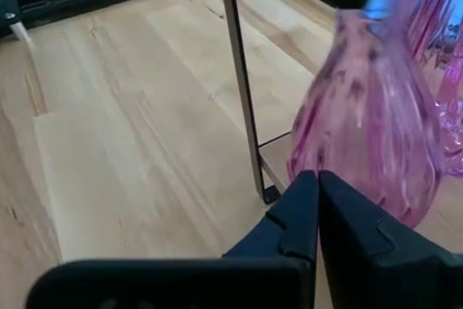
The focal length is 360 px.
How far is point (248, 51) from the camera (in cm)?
35.1
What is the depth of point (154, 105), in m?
0.299
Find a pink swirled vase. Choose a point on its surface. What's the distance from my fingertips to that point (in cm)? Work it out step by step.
Where the fingertips would meet: at (319, 184), depth ≈ 10.9 cm
Pink swirled vase: at (364, 135), depth ≈ 11.5 cm
Forward = object depth - fingertip depth = 11.5 - 10.9 = 0.6 cm
Right of the fingertips ≈ 1.5 cm
Down from the fingertips ≈ -1.5 cm
Distance = √(forward² + right² + down²) = √(0.6² + 1.5² + (-1.5)²) = 2.2 cm
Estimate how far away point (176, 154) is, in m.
0.258
